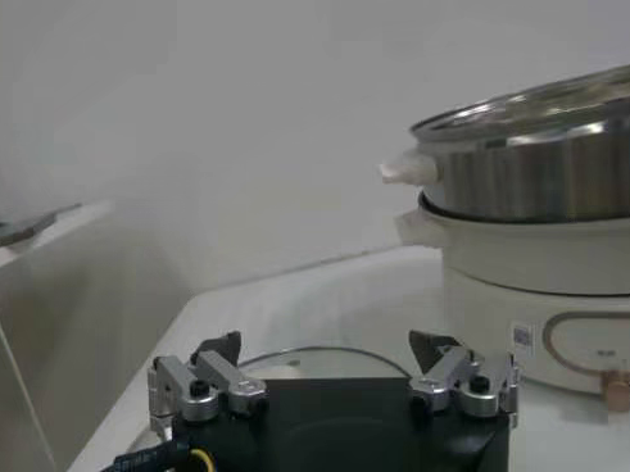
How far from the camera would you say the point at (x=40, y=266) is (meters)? That's 0.774 m.
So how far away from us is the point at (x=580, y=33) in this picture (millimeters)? Somewhere near 643 mm.
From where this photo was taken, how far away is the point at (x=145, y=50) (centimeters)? Estimated at 66.9 cm.
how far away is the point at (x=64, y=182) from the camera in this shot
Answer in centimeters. The depth is 73.1 cm.
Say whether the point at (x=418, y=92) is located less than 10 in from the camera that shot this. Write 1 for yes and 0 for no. 0
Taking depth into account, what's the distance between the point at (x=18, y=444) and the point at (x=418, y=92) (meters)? Best guess: 1.080 m.
